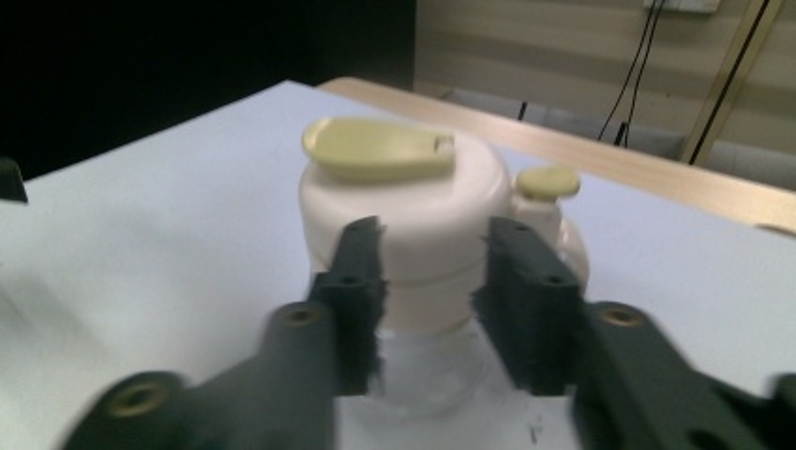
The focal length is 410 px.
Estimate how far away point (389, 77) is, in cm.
126.3
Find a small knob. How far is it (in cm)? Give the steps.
Pixel: (547, 184)
Edges: (515, 183), (579, 183)
Size in the image = 579 - 515 = 64 px
Physical size: about 2.1 cm
Distance from the camera = focal length * physical size / size in the image = 410 * 2.1 / 64 = 13.5 cm
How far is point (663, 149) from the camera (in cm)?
137.6
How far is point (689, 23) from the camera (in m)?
1.107
